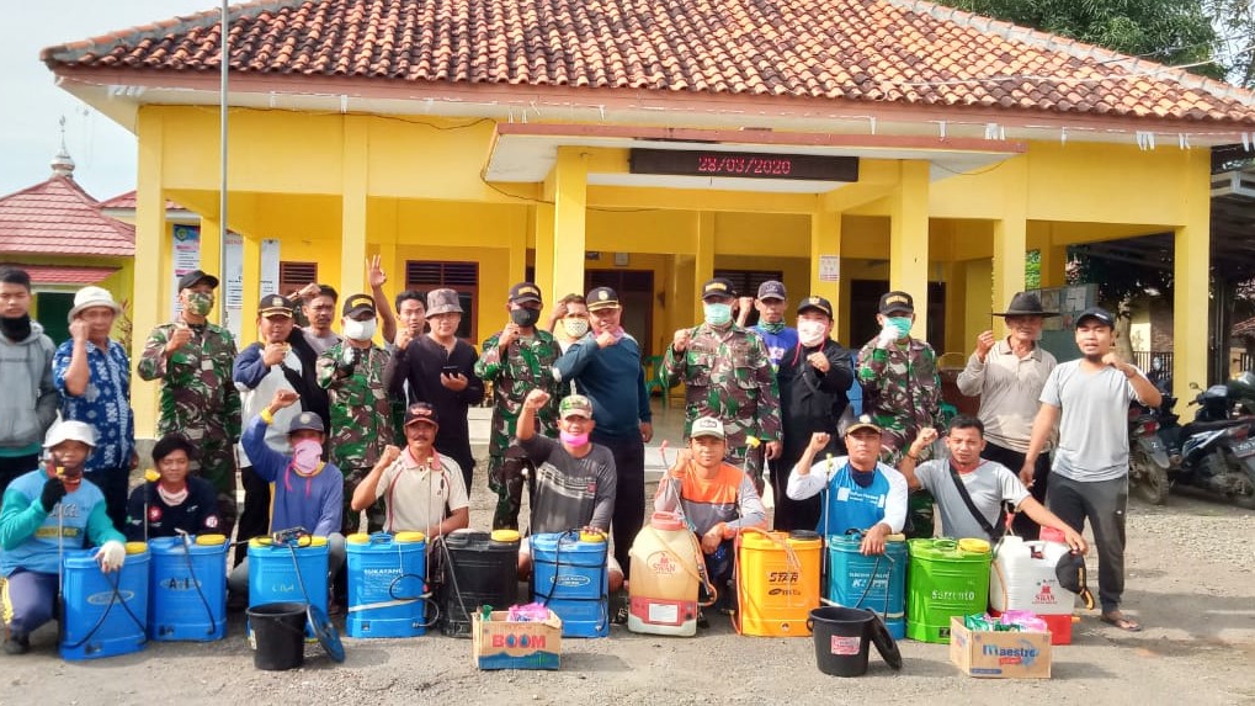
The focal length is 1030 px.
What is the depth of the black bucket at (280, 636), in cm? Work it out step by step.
Edges: (278, 602), (278, 671)
Actual span ≈ 31.8 cm
Span in pixels = 671 - 602 = 69 px
Distance from the camera = focal length * actual span / span in pixels = 1030 * 31.8 / 69 = 474.7 cm
